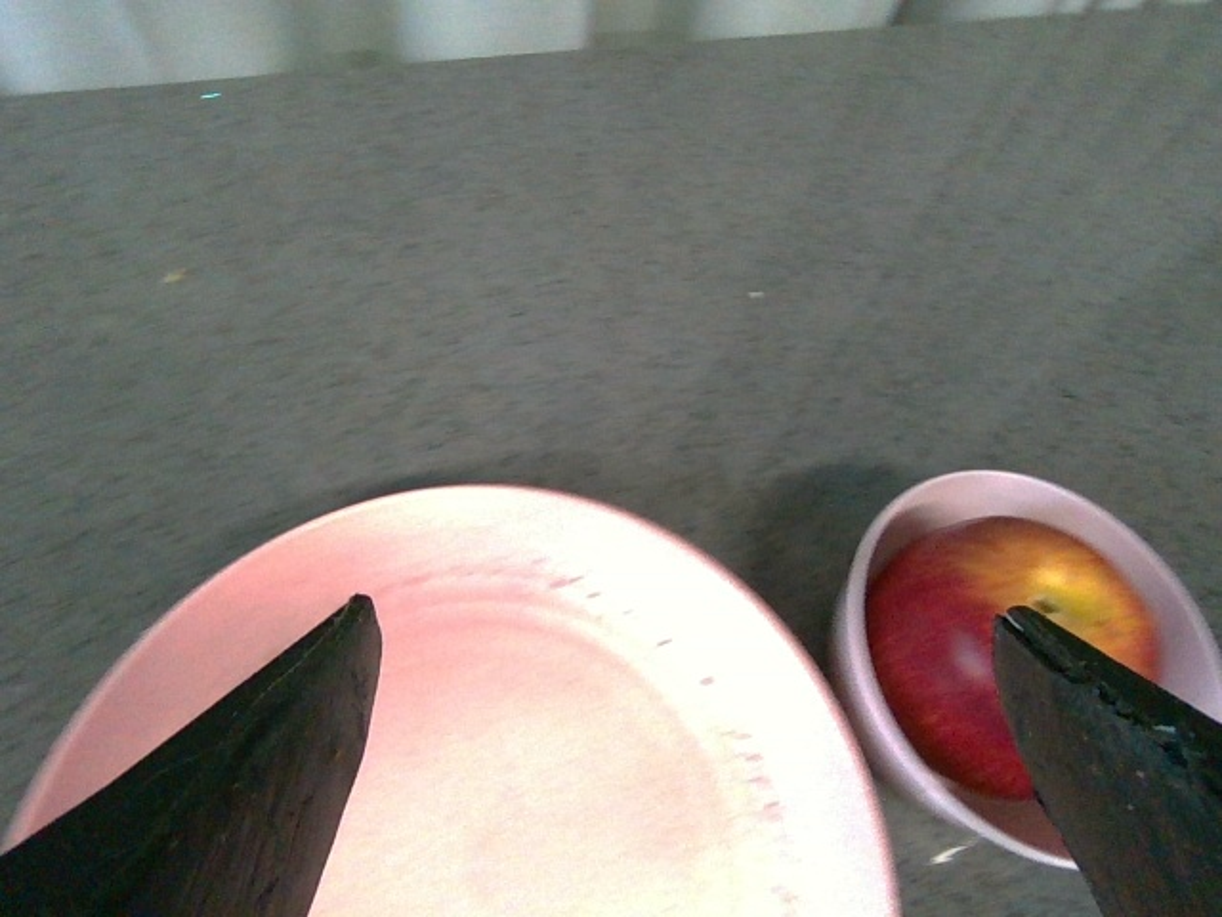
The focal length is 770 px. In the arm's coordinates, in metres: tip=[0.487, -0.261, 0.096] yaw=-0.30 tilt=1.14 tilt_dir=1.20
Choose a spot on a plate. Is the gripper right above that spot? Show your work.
Plate: at (604, 736)
Going straight down, the gripper lands at: (547, 832)
Gap right in the image ≈ 0.016 m
Gap up in the image ≈ 0.028 m
Image right, in the arm's axes = (cos(yaw), sin(yaw)) = (cos(-0.30), sin(-0.30)) = (0.955, -0.296)
Image up, in the arm's axes = (-sin(yaw), cos(yaw)) = (0.296, 0.955)
Move = gap right · image right + gap up · image up = 0.016 · (0.955, -0.296) + 0.028 · (0.296, 0.955) = (0.024, 0.022) m
New position = tip + move = (0.487, -0.261) + (0.024, 0.022) = (0.511, -0.239) m
Distance to move = √(0.024² + 0.022²) = 0.033 m
Lined up (within 0.02 m)? 0.033 ≥ 0.02, so no
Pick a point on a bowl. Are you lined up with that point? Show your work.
Bowl: at (965, 495)
Going straight down, the gripper lands at: (547, 832)
Gap right in the image ≈ 0.129 m
Gap up in the image ≈ 0.100 m
Image right, in the arm's axes = (cos(yaw), sin(yaw)) = (cos(-0.30), sin(-0.30)) = (0.955, -0.296)
Image up, in the arm's axes = (-sin(yaw), cos(yaw)) = (0.296, 0.955)
Move = gap right · image right + gap up · image up = 0.129 · (0.955, -0.296) + 0.100 · (0.296, 0.955) = (0.153, 0.057) m
New position = tip + move = (0.487, -0.261) + (0.153, 0.057) = (0.640, -0.204) m
Distance to move = √(0.153² + 0.057²) = 0.163 m
Lined up (within 0.02 m)? 0.163 ≥ 0.02, so no
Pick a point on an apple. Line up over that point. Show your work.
Apple: at (936, 600)
Going straight down, the gripper lands at: (547, 832)
Gap right in the image ≈ 0.105 m
Gap up in the image ≈ 0.057 m
Image right, in the arm's axes = (cos(yaw), sin(yaw)) = (cos(-0.30), sin(-0.30)) = (0.955, -0.296)
Image up, in the arm's axes = (-sin(yaw), cos(yaw)) = (0.296, 0.955)
Move = gap right · image right + gap up · image up = 0.105 · (0.955, -0.296) + 0.057 · (0.296, 0.955) = (0.117, 0.023) m
New position = tip + move = (0.487, -0.261) + (0.117, 0.023) = (0.604, -0.238) m
Distance to move = √(0.117² + 0.023²) = 0.119 m
Lined up before moving (within 0.02 m)? 0.119 ≥ 0.02, so no
